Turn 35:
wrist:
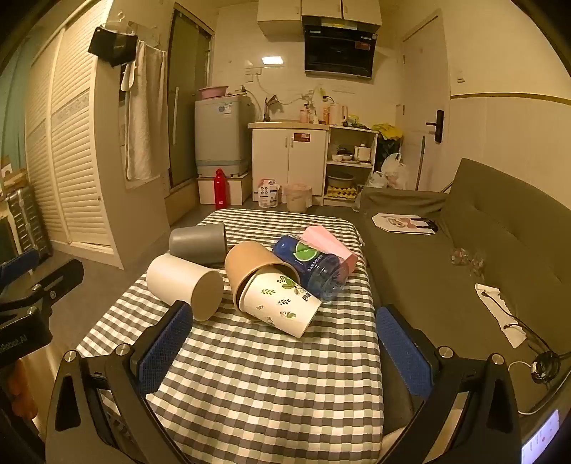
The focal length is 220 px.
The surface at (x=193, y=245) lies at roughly 35.1cm from the camera.
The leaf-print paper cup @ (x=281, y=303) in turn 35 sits 23.4cm from the camera.
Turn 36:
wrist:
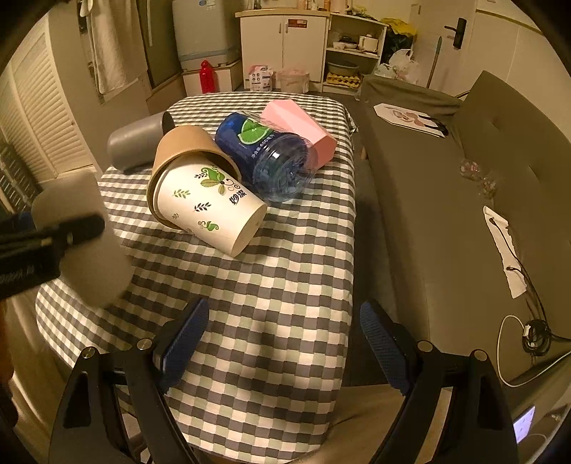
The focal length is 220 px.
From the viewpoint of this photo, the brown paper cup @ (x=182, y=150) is 14.8cm away.
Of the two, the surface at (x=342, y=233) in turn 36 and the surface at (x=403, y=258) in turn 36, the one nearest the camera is the surface at (x=342, y=233) in turn 36.
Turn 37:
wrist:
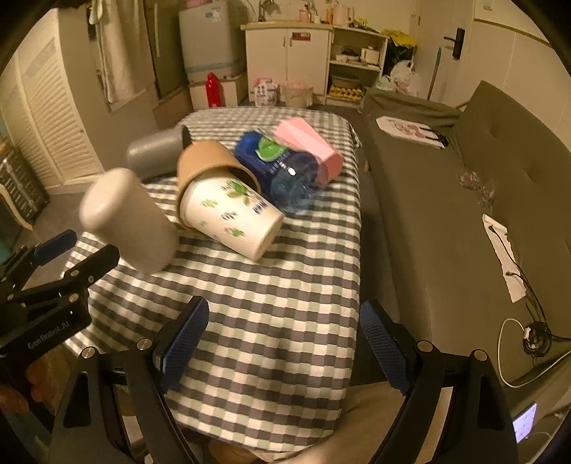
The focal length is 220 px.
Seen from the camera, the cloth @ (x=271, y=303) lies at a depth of 19.3cm.
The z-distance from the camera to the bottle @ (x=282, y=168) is 21.4cm.
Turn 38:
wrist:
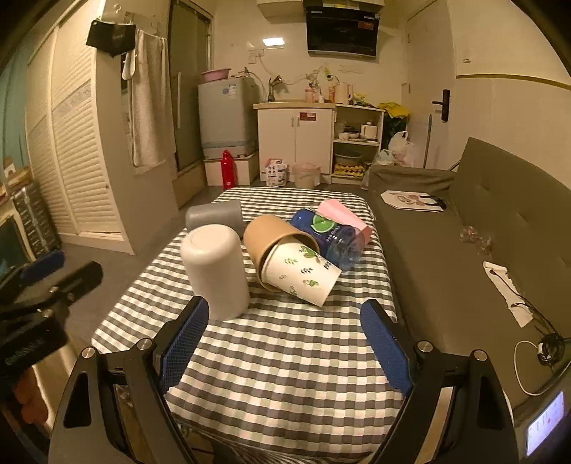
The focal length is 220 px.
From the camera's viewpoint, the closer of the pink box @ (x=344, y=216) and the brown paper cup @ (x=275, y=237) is the brown paper cup.
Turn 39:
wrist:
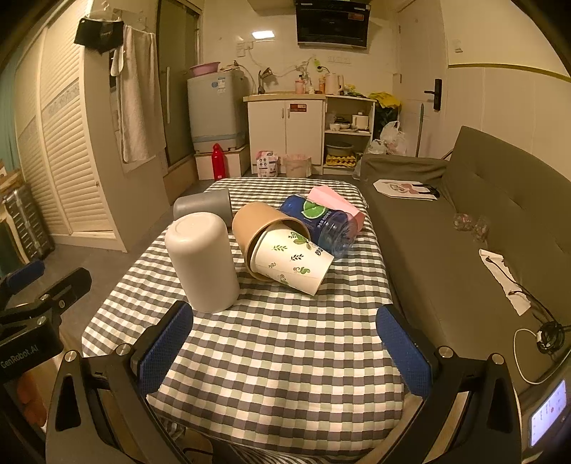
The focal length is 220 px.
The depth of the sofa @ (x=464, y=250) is 62.8cm.
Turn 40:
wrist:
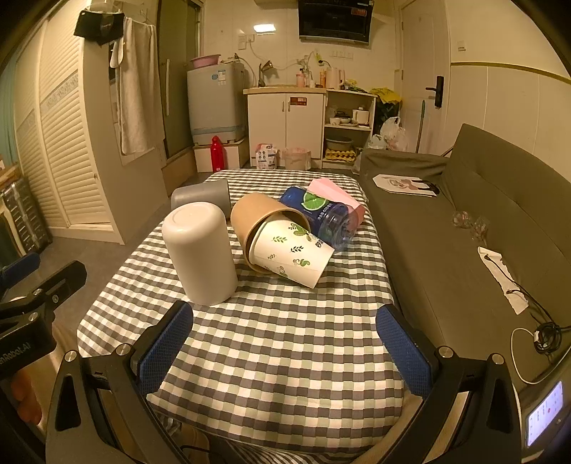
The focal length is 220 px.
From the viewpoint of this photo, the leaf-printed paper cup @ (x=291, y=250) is 23.1cm away.
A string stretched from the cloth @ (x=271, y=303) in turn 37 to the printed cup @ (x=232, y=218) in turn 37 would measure 8.3cm.
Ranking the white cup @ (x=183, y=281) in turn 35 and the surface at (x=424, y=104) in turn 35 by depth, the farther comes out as the surface at (x=424, y=104) in turn 35.
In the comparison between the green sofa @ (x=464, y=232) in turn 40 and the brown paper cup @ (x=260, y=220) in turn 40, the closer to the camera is the brown paper cup.
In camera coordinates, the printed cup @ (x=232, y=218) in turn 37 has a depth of 18.1cm.
